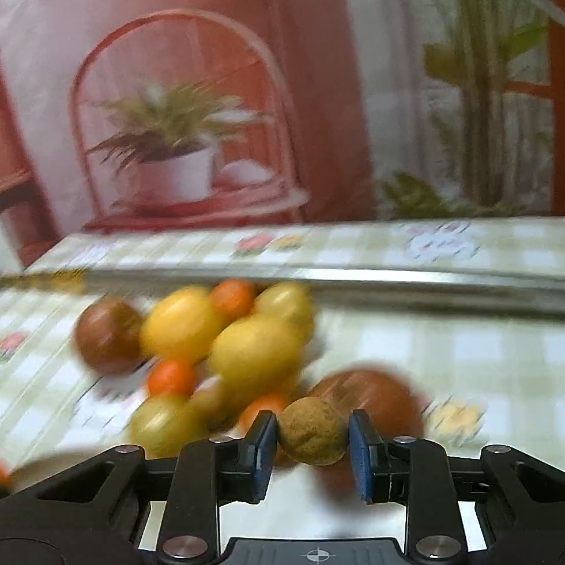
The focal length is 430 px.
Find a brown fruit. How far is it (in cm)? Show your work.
Position in the image: (313, 432)
Edges: (311, 465), (314, 396)
Apparent span = √((314 - 311)² + (465 - 396)²) = 69 px
Physical span ≈ 2.3 cm
Depth = focal length × physical span / apparent span = 430 × 2.3 / 69 = 14.3 cm
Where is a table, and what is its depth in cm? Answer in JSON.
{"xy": [564, 396], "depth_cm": 23.7}
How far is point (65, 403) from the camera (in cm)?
31.0
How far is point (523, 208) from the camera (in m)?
0.609
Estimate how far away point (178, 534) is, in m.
0.061
